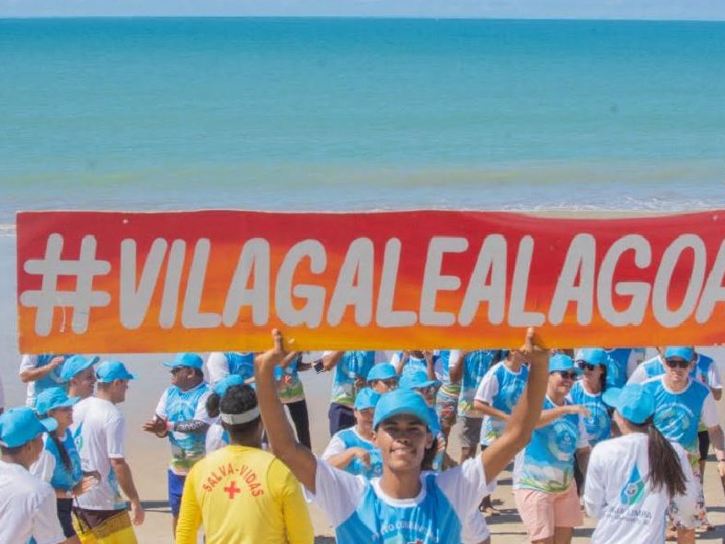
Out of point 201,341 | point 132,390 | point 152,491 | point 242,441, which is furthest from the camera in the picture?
point 132,390

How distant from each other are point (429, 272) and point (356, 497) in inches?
33.4

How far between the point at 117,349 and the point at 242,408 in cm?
128

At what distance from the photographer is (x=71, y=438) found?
27.4 ft

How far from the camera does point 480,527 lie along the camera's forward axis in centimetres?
528

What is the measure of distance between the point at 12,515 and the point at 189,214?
6.89 ft

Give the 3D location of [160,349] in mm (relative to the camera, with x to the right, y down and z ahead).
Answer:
(-708, 271, 4682)

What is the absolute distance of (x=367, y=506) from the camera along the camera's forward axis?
4724mm

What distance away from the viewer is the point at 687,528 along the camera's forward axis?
809cm

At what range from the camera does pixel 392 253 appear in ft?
15.6

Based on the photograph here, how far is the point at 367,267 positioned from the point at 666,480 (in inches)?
107

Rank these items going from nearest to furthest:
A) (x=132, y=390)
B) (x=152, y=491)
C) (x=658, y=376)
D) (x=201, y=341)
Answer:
(x=201, y=341) → (x=658, y=376) → (x=152, y=491) → (x=132, y=390)

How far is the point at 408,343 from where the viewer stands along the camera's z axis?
189 inches

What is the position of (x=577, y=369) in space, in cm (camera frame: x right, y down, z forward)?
(145, 66, 898)

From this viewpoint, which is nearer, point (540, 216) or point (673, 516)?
point (540, 216)

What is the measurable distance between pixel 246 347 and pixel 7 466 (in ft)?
6.45

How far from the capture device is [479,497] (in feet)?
15.8

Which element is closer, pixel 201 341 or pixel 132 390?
pixel 201 341

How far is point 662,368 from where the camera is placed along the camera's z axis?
32.0 ft

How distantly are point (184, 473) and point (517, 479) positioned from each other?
7.35ft

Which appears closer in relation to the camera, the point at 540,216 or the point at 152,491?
the point at 540,216

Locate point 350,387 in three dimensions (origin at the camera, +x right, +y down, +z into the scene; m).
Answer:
(-0.10, 0.97, 11.12)

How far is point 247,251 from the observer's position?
4.70m
